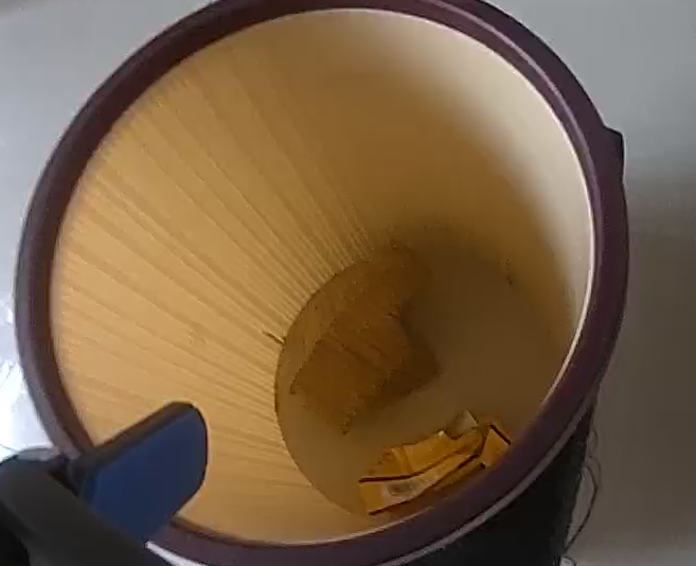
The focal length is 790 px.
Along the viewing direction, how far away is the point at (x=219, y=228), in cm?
43.4 centimeters
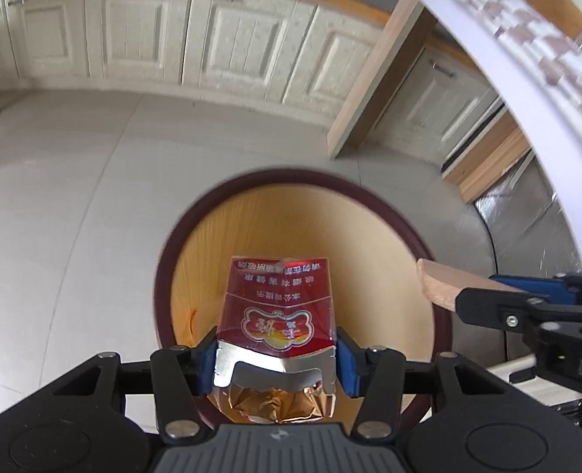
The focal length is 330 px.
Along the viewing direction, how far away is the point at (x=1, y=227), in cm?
61.5 centimeters
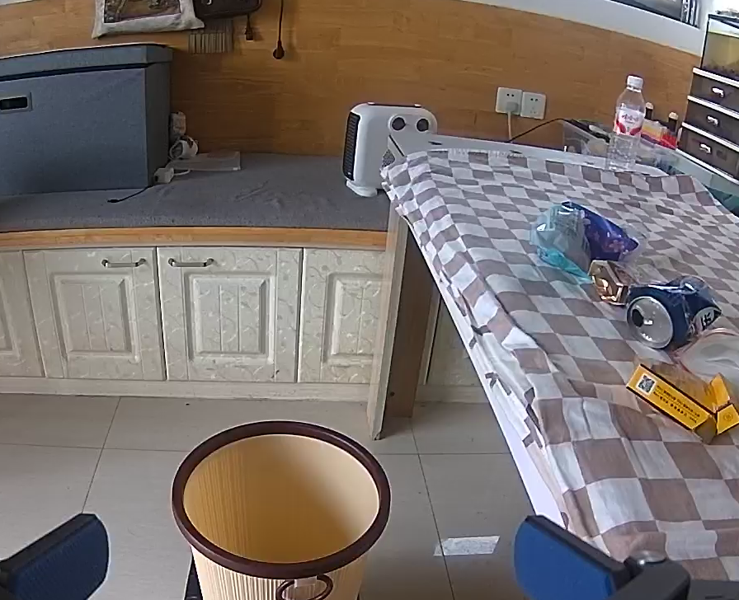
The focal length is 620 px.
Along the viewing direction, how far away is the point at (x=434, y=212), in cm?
84.4 centimeters
